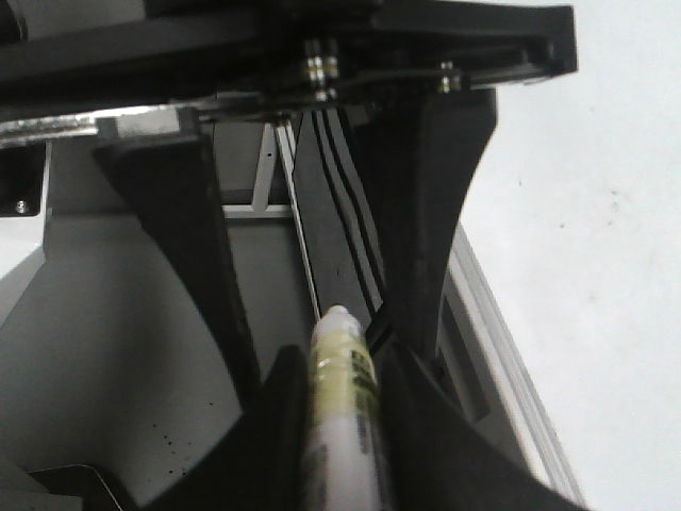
closer one (point 397,266, point 362,447) - point 362,447
closer one (point 459,287, point 158,303) - point 459,287
closer one (point 541,287, point 350,258) - point 541,287
point 97,440 distance from viewpoint - 984 millimetres
